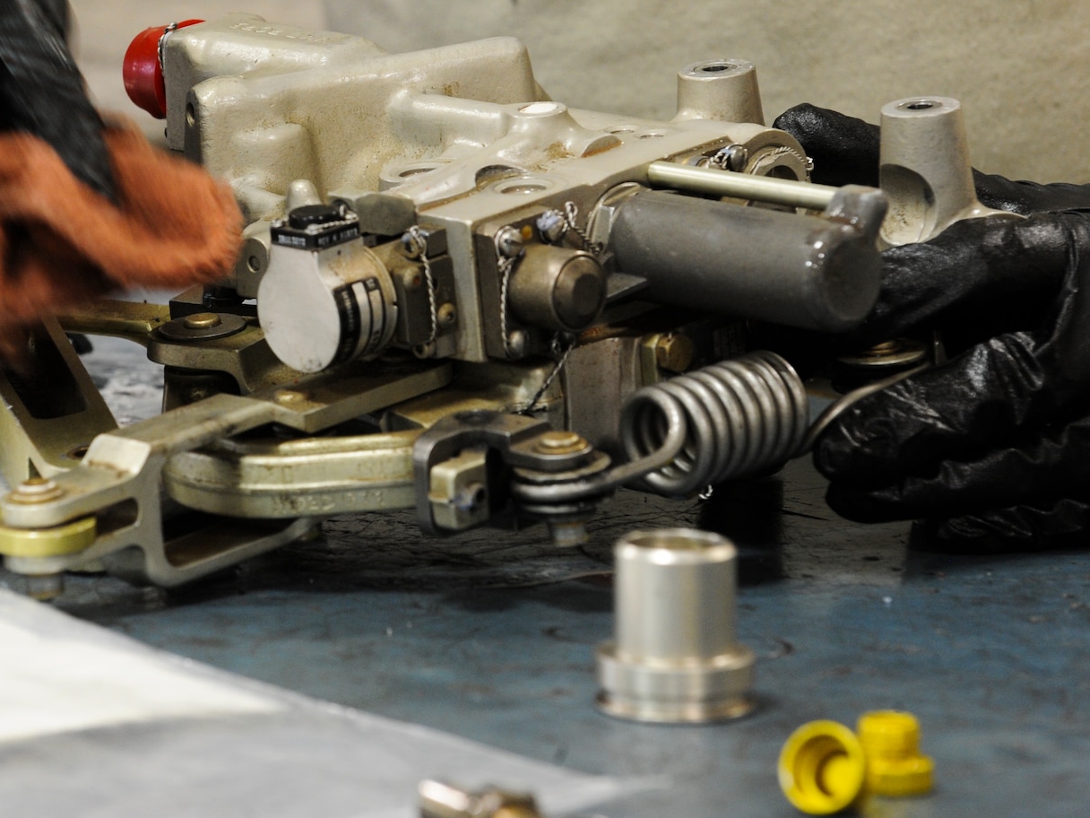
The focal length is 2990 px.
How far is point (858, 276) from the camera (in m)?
0.842
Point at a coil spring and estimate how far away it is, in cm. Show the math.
Location: (717, 422)
Edges: (626, 449), (805, 397)
Size in pixels = √((805 - 626)² + (449 - 397)²) = 186 px
Actual size ≈ 5.3 cm
Distance from the camera = focal length · actual size / size in pixels = 2990 · 5.3 / 186 = 85.2 cm
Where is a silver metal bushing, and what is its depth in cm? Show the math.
Location: (674, 630)
Edges: (672, 528), (676, 722)
Size in pixels = √((676 - 672)² + (722 - 528)²) = 194 px
Actual size ≈ 5.0 cm
Distance from the camera = focal length · actual size / size in pixels = 2990 · 5.0 / 194 = 77.1 cm
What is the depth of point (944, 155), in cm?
91.9
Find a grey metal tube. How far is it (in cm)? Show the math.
Location: (748, 259)
Edges: (608, 234), (877, 284)
Size in pixels = √((877 - 608)² + (284 - 234)²) = 274 px
Actual size ≈ 7.7 cm
Distance from the camera = focal length · actual size / size in pixels = 2990 · 7.7 / 274 = 84.0 cm
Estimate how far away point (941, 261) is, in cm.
88.9
